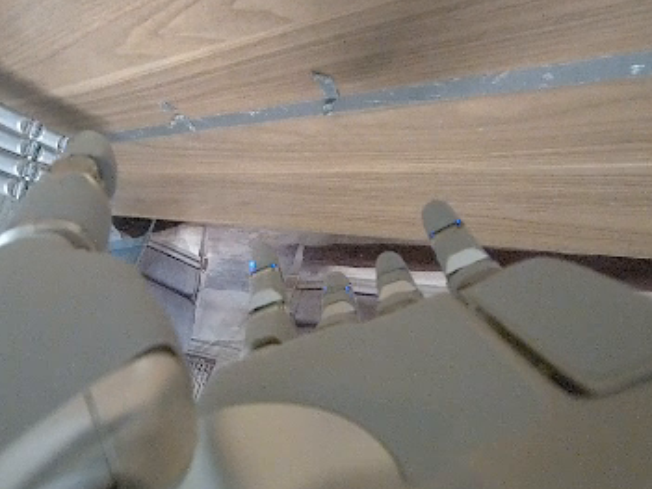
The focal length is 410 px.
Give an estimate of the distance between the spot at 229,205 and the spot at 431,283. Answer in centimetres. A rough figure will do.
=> 29 centimeters
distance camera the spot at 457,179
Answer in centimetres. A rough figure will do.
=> 38 centimeters
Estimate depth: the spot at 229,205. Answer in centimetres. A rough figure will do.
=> 59 centimeters
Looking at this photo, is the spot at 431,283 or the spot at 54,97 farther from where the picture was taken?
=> the spot at 431,283
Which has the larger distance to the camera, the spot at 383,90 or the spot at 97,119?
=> the spot at 97,119
